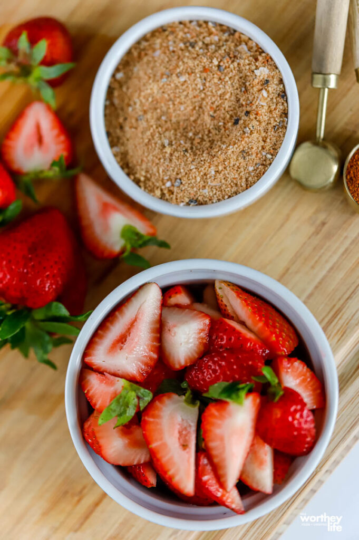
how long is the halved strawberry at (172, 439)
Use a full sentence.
The longest side of the halved strawberry at (172, 439) is approximately 37 millimeters.
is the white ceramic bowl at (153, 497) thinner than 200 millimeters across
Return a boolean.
True
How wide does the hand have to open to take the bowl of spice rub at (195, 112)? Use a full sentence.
To grasp the bowl of spice rub at (195, 112), the gripper must open about 87 millimeters.
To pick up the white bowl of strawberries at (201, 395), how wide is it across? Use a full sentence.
The white bowl of strawberries at (201, 395) measures 102 millimeters across.
